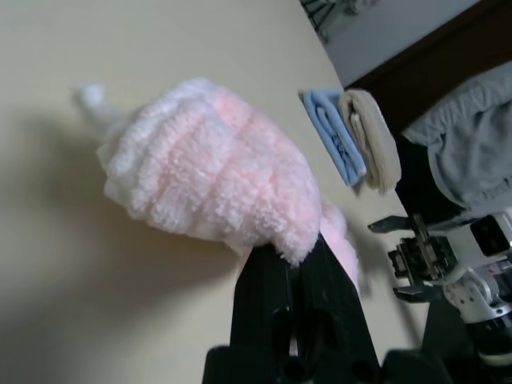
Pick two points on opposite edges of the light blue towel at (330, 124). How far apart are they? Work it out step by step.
True size ≈ 16.5 cm
Opposite edges: (319, 90), (352, 186)
Apparent size = √((352 − 319)² + (186 − 90)²) = 102 px
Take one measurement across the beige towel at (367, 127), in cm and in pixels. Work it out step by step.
True size ≈ 17.0 cm
Opposite edges: (353, 89), (391, 190)
Apparent size = √((391 − 353)² + (190 − 89)²) = 108 px
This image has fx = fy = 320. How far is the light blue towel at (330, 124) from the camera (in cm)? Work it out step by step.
Depth = focal length × true size / apparent size = 320 × 16.5 / 102 = 51.8 cm
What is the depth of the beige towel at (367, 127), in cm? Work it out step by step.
Depth = focal length × true size / apparent size = 320 × 17.0 / 108 = 50.4 cm
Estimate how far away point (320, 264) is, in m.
0.091
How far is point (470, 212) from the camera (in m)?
1.046
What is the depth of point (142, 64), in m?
0.253
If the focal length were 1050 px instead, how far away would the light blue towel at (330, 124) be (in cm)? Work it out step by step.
Depth = focal length × true size / apparent size = 1050 × 16.5 / 102 = 169.9 cm
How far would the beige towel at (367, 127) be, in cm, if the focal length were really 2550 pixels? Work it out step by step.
Depth = focal length × true size / apparent size = 2550 × 17.0 / 108 = 401.4 cm
